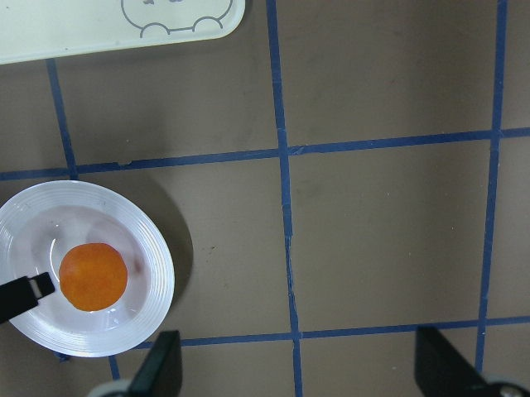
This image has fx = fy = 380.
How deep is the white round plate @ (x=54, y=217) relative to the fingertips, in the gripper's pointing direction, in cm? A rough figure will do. 28 cm.
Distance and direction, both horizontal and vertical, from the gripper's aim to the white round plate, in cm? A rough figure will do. 26 cm to the left; 1 cm up.
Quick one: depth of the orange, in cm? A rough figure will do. 43 cm.
